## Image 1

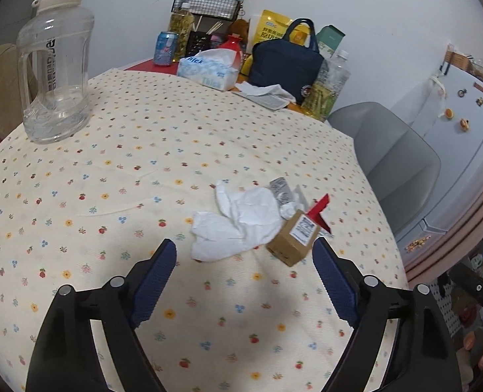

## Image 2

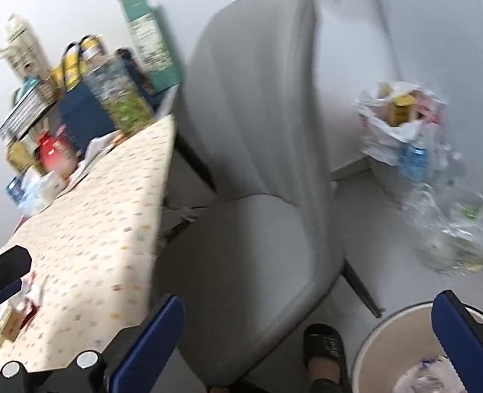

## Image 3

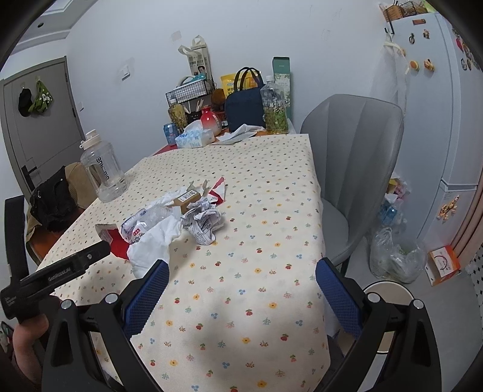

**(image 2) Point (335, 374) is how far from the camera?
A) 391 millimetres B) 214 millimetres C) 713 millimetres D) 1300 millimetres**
C

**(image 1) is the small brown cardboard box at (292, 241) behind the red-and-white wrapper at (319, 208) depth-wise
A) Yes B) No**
B

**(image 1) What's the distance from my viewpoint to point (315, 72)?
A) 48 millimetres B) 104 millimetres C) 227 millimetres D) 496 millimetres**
D

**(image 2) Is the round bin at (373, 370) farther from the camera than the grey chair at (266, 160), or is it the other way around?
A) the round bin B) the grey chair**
B

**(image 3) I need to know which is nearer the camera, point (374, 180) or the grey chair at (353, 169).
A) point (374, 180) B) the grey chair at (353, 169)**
A

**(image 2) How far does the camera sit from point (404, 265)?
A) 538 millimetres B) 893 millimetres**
B

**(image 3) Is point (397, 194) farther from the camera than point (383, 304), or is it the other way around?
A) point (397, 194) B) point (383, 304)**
A

